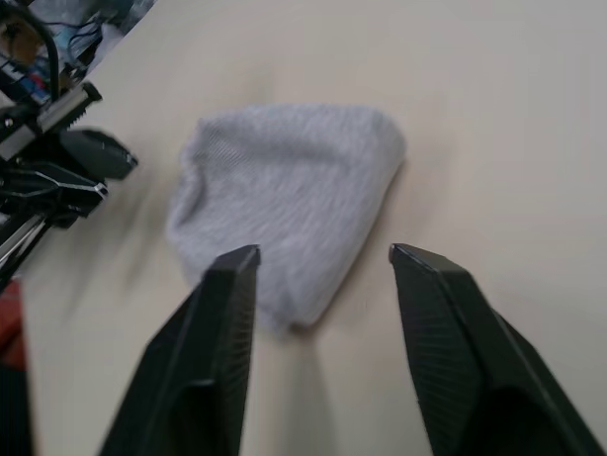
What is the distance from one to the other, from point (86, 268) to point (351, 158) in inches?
9.25

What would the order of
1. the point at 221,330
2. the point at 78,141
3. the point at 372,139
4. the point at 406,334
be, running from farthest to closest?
the point at 78,141, the point at 372,139, the point at 406,334, the point at 221,330

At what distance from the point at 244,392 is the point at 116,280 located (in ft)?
0.651

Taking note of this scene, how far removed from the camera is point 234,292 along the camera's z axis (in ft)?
0.239

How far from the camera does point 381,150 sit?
0.131 metres

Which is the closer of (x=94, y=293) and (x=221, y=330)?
(x=221, y=330)

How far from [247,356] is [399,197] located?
0.313ft

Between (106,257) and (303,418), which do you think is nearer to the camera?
(303,418)

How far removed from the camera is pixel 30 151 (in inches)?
7.70

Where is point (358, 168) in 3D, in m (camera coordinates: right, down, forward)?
(0.018, -0.020, 0.128)

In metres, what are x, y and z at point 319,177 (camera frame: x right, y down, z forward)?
(0.006, -0.018, 0.140)

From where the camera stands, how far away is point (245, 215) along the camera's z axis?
16.1 centimetres

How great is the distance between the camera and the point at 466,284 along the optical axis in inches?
2.78

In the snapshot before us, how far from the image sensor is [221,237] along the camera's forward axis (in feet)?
0.530

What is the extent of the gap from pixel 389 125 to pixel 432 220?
0.037 metres

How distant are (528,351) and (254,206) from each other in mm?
116

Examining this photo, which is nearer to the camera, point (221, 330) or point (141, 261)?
point (221, 330)

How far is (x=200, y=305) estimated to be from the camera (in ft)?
0.227

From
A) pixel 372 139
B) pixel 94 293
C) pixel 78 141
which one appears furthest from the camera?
pixel 94 293

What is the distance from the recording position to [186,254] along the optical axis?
170mm

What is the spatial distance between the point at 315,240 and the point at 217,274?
5.3cm

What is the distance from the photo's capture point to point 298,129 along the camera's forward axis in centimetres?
14.8

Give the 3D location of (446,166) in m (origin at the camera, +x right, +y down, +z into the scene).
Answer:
(0.054, -0.023, 0.147)
